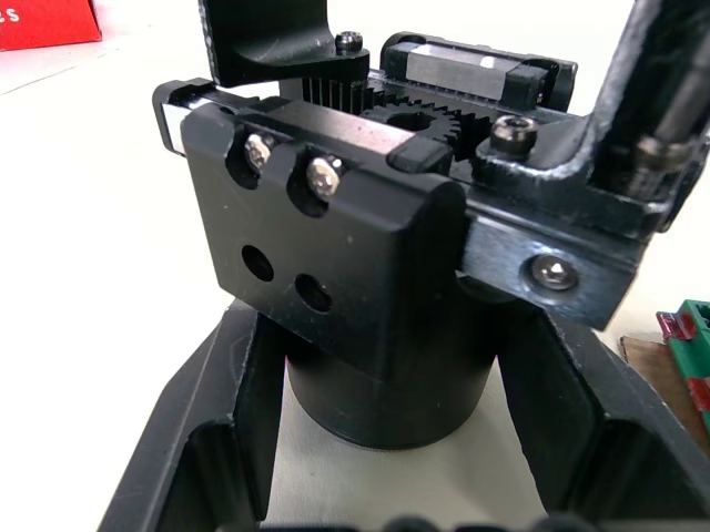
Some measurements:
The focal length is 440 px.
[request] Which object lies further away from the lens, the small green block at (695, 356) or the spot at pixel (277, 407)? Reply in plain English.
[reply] The farther one is the small green block at (695, 356).
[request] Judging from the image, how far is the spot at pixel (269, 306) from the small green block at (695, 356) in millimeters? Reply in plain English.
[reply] The distance is about 109 mm.
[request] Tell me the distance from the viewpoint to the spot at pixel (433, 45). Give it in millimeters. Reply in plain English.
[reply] 78 mm.
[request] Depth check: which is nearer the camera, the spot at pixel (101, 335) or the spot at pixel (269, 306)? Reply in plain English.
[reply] The spot at pixel (269, 306) is nearer the lens.
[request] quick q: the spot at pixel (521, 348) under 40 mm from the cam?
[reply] no
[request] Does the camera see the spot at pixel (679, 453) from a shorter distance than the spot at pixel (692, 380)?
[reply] yes
